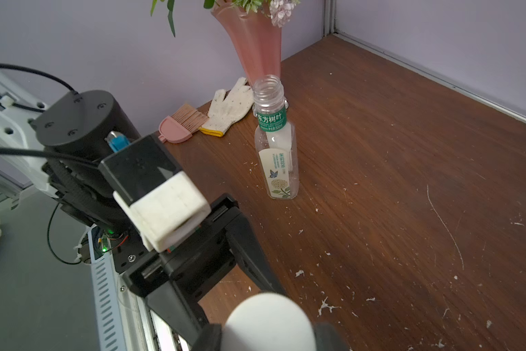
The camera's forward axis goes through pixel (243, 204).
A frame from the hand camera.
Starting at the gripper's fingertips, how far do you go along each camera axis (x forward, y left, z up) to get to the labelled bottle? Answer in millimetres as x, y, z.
(237, -25, 138)
